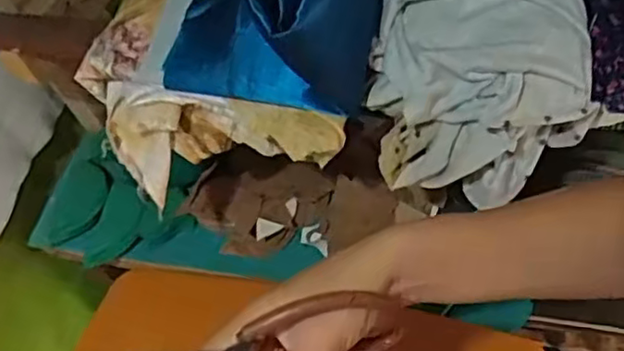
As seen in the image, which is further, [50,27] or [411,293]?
[50,27]

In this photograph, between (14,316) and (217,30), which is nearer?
(217,30)

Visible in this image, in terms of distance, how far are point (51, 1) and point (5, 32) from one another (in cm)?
7.6

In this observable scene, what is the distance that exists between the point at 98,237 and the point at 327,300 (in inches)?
25.21

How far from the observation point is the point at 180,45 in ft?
1.95

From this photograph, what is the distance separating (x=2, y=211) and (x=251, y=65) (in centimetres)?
47.6

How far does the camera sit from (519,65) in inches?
19.04

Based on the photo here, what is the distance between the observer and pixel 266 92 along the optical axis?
1.876 feet

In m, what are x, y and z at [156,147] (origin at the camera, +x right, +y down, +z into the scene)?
(-0.146, -0.026, 0.639)

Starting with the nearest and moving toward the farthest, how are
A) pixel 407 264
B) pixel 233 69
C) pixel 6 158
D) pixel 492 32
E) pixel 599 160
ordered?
1. pixel 407 264
2. pixel 492 32
3. pixel 233 69
4. pixel 599 160
5. pixel 6 158

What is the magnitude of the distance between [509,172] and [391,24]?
166mm

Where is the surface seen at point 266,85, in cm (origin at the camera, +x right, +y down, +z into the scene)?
(-3.7, -7.7, 56.9)

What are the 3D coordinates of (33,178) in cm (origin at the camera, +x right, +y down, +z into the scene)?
(-39.3, 0.7, 97.4)

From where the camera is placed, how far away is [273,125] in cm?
57.9

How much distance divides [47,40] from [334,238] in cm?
39.1

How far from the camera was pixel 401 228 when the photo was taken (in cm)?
33.6

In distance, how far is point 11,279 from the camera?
968 millimetres

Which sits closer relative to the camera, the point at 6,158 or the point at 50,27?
the point at 50,27

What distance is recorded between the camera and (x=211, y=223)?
0.82m

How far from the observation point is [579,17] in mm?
518

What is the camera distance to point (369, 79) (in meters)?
0.57

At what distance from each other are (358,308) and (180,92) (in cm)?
34.1

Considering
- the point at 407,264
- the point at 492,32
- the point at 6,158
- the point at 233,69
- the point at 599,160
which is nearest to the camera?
the point at 407,264
